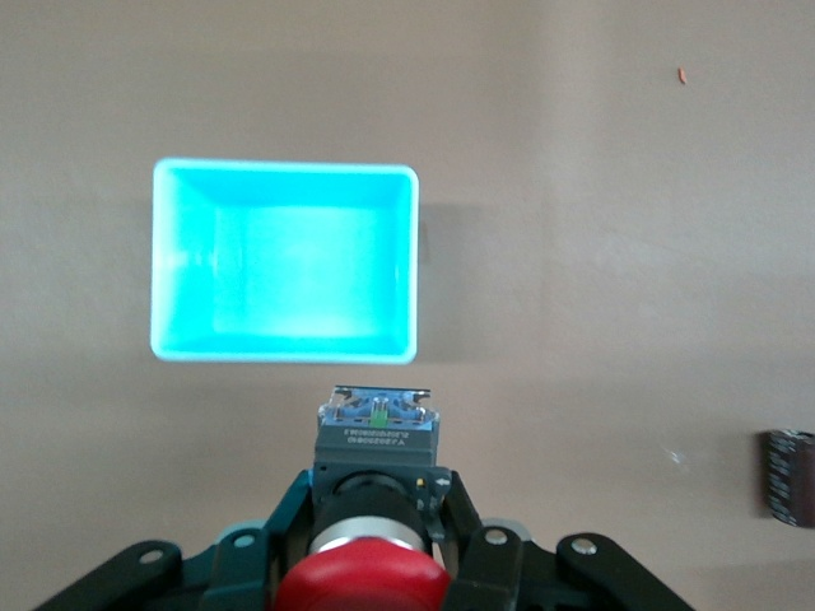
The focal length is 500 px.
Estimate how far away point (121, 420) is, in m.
0.334
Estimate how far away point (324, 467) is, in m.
0.140
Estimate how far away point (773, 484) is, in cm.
35.3
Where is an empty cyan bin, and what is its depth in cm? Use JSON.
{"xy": [282, 262], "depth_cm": 34.0}
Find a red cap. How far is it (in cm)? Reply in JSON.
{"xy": [362, 581], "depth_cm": 10.0}
